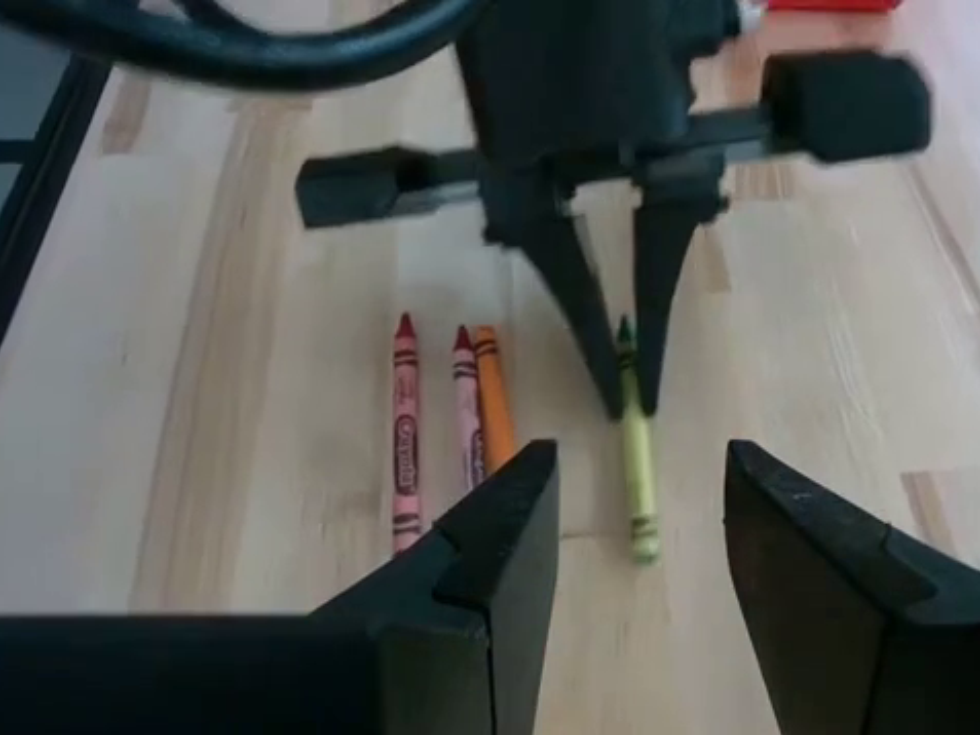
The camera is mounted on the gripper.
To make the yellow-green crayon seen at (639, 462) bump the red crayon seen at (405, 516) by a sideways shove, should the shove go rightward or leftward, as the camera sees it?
leftward
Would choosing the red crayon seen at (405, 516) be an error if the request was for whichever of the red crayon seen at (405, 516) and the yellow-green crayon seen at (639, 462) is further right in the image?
yes
